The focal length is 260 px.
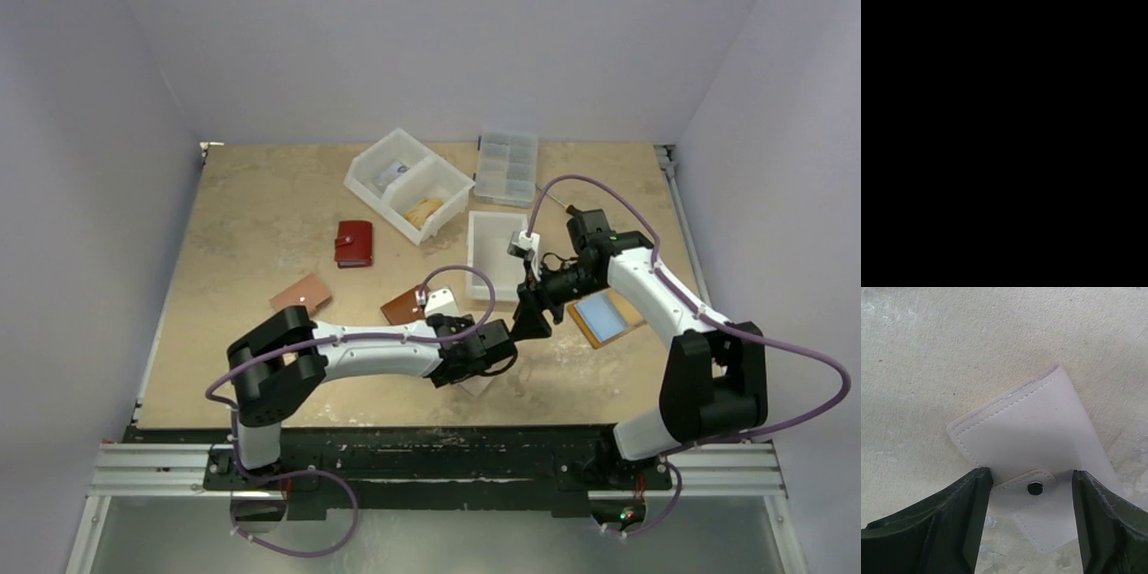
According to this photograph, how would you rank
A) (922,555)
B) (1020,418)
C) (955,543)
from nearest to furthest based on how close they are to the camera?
(922,555), (955,543), (1020,418)

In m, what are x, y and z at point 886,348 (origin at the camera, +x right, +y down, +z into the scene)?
(-0.060, -0.043, 0.145)

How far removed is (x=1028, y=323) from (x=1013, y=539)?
149 mm

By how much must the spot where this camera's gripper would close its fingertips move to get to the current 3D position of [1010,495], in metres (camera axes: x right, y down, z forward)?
(-0.011, 0.015, 0.013)

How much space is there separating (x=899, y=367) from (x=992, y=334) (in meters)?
0.053

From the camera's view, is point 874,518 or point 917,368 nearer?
point 917,368

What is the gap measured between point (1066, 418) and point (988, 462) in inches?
2.06

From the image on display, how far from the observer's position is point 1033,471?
0.506 feet

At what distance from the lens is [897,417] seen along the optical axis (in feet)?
0.514

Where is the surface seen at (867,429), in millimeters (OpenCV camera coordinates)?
(-76, 0, 158)

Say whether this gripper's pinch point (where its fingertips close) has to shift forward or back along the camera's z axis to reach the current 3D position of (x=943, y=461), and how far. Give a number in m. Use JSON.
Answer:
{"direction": "forward", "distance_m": 0.020}

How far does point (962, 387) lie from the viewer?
15.3cm

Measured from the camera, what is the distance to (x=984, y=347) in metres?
0.147

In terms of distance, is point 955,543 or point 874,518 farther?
point 874,518

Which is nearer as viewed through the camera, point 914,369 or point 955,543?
point 955,543

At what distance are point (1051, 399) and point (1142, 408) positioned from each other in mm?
73

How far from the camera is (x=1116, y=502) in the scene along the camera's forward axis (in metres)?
0.089

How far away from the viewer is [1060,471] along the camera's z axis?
15.5cm

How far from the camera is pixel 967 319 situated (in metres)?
0.142

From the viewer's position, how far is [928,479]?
17.0cm

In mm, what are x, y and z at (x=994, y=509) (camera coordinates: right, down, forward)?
(-6, 52, 170)

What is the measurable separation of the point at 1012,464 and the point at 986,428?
1.03 inches

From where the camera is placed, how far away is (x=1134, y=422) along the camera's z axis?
16.8 centimetres

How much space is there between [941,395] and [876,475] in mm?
63

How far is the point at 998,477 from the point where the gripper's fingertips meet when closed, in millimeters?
21

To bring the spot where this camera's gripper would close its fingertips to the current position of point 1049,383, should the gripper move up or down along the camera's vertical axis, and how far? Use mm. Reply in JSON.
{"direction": "up", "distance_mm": 51}

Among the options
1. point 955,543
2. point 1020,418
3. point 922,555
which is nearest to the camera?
point 922,555
